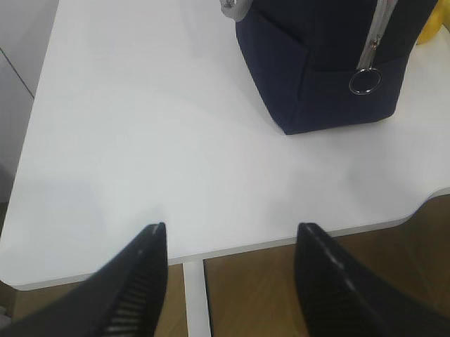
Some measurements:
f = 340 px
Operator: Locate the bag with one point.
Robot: column 330, row 70
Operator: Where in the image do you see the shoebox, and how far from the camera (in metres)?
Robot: No shoebox in view.
